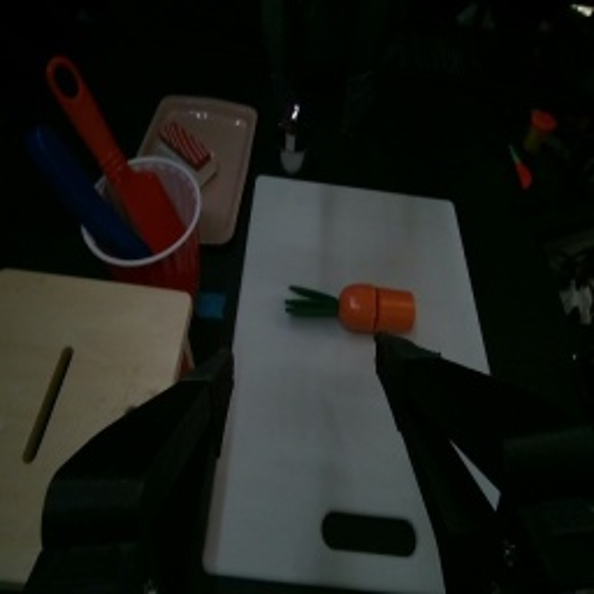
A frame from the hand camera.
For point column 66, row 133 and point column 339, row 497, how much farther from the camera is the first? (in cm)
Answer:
16.6
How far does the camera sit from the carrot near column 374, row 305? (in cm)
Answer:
36.1
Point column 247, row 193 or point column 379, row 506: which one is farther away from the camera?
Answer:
point column 247, row 193
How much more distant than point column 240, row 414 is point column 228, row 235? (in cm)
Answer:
7.9
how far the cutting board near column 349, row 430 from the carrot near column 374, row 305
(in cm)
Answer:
9.5
